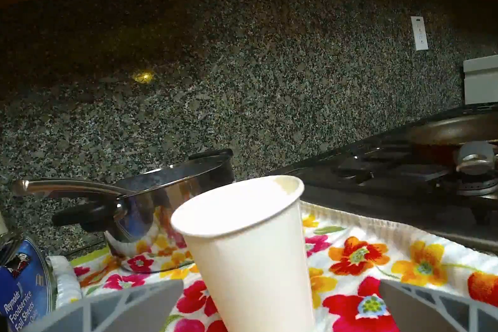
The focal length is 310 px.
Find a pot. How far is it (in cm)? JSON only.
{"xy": [133, 210], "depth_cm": 33.2}
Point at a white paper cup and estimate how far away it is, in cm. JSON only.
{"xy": [242, 229], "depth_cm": 14.8}
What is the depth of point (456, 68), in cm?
109.2
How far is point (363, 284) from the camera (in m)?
0.252
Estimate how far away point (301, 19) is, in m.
0.715
